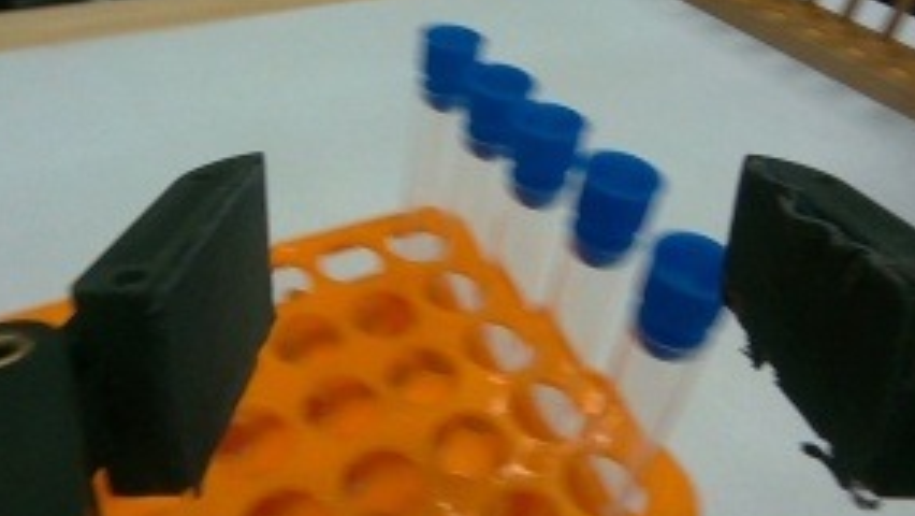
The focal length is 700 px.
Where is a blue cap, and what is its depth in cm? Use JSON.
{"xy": [678, 307], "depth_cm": 11.6}
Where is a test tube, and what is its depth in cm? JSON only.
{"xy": [452, 43], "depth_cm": 18.0}
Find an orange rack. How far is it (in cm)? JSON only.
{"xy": [433, 443], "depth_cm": 16.4}
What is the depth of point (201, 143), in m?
0.331
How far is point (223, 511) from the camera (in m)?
0.146
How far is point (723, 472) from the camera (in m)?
0.219
